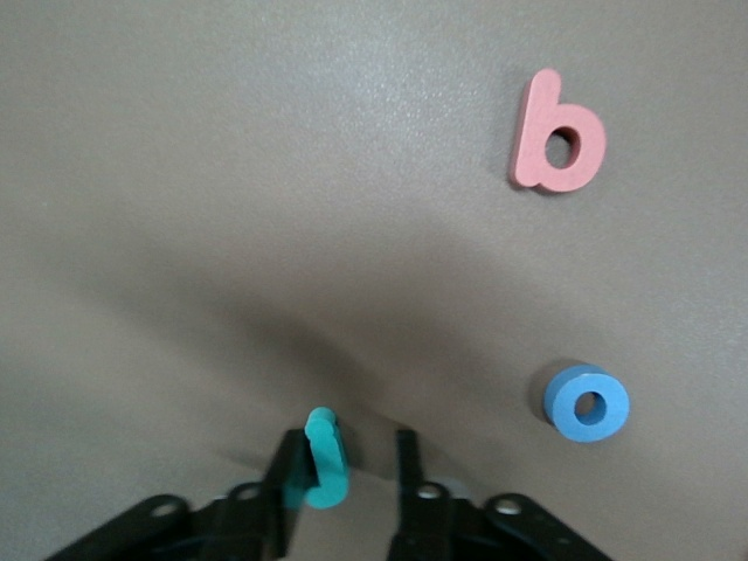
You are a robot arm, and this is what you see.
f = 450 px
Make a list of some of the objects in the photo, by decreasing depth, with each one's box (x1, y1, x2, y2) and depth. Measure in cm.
blue foam ring: [305, 407, 349, 510], 15.1 cm
blue foam ring: [543, 365, 630, 443], 14.7 cm
pink letter b: [511, 69, 607, 192], 12.9 cm

